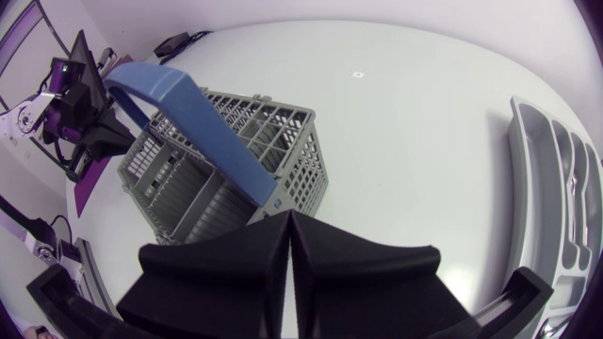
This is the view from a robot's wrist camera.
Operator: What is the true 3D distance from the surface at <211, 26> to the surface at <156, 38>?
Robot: 62.1 cm.
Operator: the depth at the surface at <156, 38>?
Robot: 103.7 cm.
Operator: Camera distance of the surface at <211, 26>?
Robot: 78.5 cm.
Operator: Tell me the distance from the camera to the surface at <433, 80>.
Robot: 30.2 cm.
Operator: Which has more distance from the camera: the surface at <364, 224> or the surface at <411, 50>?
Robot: The surface at <411, 50>.
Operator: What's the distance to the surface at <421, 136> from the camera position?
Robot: 25.4 cm.
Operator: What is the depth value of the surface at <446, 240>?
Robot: 17.7 cm.
